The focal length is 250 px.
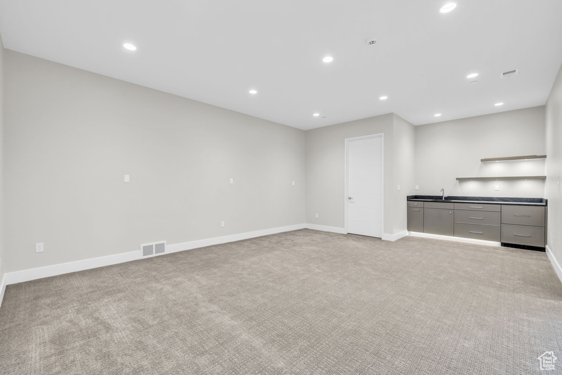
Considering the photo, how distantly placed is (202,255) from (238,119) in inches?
118

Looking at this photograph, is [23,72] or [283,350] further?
[23,72]

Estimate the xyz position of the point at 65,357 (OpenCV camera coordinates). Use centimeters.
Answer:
(-151, 119, 177)

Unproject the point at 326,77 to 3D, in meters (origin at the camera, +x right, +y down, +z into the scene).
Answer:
(0.68, -1.66, 3.79)

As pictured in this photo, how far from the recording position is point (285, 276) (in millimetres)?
3363

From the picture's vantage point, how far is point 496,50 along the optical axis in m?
2.99

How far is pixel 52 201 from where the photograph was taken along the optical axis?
3352 mm

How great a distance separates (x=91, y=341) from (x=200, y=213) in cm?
307

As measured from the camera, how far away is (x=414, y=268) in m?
3.71

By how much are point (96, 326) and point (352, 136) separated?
5861 mm

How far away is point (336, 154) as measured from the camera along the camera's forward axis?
6.62 meters

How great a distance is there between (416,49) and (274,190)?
4.28 m

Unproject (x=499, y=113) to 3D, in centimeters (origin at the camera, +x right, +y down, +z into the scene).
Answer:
(476, -162, 550)

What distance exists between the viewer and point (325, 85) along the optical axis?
4098mm

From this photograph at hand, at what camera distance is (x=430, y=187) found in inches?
253

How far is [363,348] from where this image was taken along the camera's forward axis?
6.09 feet

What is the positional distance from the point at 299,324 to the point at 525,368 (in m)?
1.53

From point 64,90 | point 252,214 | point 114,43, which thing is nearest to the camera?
point 114,43

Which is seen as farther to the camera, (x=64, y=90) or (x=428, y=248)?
(x=428, y=248)

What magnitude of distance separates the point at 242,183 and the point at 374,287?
3.62 m

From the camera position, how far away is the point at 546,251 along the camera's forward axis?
4543mm

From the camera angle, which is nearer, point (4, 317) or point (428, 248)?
point (4, 317)

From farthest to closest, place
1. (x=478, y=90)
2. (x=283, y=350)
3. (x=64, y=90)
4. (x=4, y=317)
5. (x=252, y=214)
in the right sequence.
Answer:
1. (x=252, y=214)
2. (x=478, y=90)
3. (x=64, y=90)
4. (x=4, y=317)
5. (x=283, y=350)
